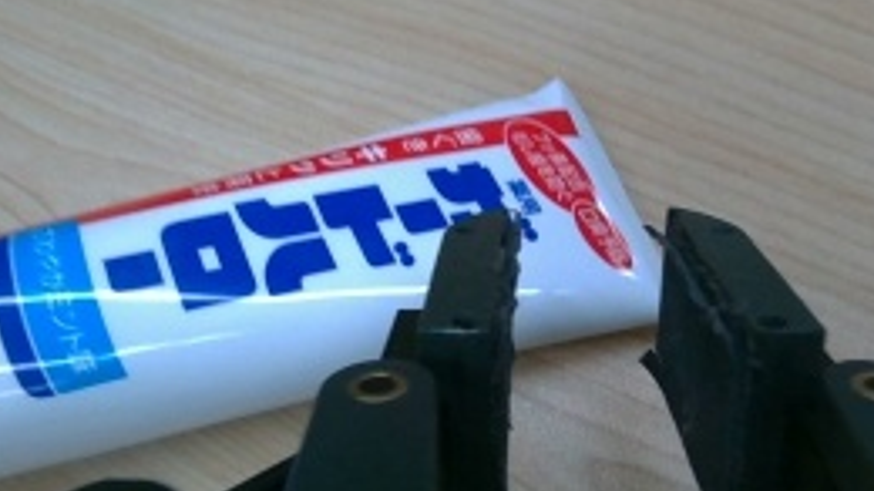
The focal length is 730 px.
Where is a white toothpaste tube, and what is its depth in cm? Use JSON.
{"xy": [129, 324], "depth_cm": 11.7}
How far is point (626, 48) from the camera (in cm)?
18.2
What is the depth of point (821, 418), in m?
0.070
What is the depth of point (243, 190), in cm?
13.0
